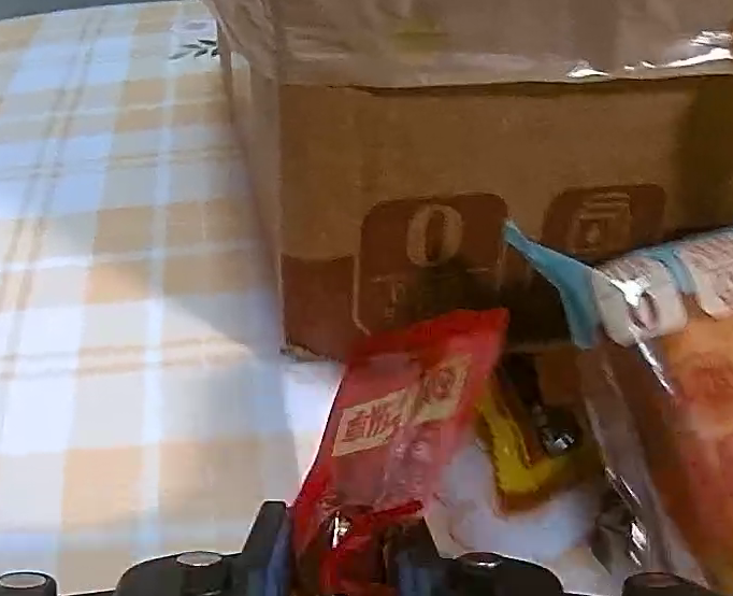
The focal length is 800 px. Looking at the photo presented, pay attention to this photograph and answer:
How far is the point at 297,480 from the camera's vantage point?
183 mm

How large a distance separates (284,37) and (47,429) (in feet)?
0.374

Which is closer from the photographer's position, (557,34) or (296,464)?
(557,34)

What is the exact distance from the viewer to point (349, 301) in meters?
0.195

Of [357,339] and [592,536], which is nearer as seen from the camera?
[592,536]

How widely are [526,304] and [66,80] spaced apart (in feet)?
0.794

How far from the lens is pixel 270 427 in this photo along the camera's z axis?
195mm

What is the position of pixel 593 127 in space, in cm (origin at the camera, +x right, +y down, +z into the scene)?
(5.1, -3.8, 17.3)

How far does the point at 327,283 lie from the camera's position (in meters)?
0.190

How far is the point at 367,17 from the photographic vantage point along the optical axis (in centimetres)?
14.6

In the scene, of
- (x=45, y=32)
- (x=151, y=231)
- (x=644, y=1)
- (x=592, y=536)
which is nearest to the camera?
(x=644, y=1)

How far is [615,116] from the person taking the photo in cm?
17.2

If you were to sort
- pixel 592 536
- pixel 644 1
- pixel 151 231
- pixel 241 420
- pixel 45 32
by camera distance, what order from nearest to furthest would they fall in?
pixel 644 1, pixel 592 536, pixel 241 420, pixel 151 231, pixel 45 32

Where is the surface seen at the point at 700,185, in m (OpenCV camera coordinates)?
(0.085, -0.029, 0.192)

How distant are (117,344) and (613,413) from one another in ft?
0.438

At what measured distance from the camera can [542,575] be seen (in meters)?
0.098

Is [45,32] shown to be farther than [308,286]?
Yes

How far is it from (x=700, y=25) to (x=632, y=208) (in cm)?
5.1

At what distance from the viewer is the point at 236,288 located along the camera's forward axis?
23.3 centimetres

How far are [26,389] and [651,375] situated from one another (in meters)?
0.155

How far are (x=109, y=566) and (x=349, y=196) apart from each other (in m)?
0.097

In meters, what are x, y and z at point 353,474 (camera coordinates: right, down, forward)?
(-0.002, 0.034, 0.150)

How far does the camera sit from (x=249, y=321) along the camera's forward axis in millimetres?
223
